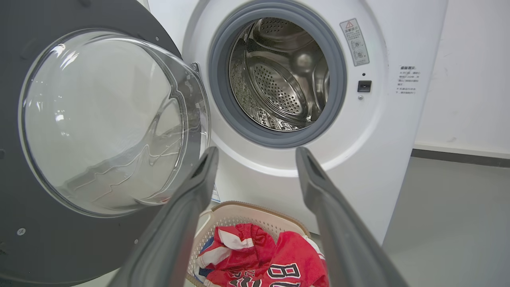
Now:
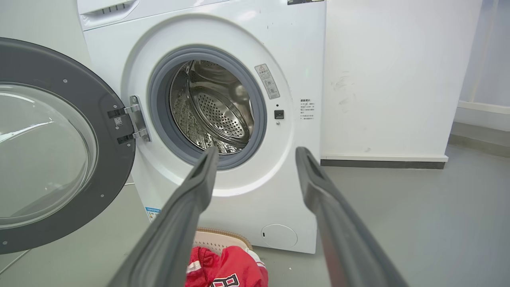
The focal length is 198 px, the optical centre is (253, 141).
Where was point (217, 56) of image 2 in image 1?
[293, 11]
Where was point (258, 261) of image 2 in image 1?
[319, 253]
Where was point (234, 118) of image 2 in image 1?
[292, 93]
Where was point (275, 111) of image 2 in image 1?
[360, 82]
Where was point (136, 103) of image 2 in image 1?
[197, 70]
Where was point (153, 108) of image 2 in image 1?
[214, 77]
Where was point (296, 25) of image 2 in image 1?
out of view
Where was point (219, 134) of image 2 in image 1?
[273, 110]
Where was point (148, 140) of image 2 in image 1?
[206, 111]
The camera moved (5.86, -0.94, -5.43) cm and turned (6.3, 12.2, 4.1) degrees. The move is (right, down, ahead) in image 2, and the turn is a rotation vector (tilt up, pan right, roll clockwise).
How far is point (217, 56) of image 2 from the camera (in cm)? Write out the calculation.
Same point in image 1: (293, 11)
Lens distortion: small
With the camera's turn undone = (293, 11) rotated by (-6.3, -12.2, -4.1) degrees = (241, 41)
Shift in x = 241 - 217 = 24 px
Pixels from centre = 241 - 253 = -12 px
Depth = (focal length * move right - pixels from centre * move ahead) / shift = (198 * 5.86 - (-12) * (-5.43)) / 24 = (1160.28 - 65.16) / 24 = 1095.12 / 24 = 45.6 cm
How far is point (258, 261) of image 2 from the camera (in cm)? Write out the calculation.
Same point in image 1: (319, 253)
Lens distortion: small
With the camera's turn undone = (319, 253) rotated by (-6.3, -12.2, -4.1) degrees = (286, 273)
Shift in x = 286 - 258 = 28 px
Pixels from centre = 286 - 253 = 33 px
Depth = (focal length * move right - pixels from centre * move ahead) / shift = (198 * 5.86 - 33 * (-5.43)) / 28 = (1160.28 - (-179.19)) / 28 = 1339.47 / 28 = 47.8 cm
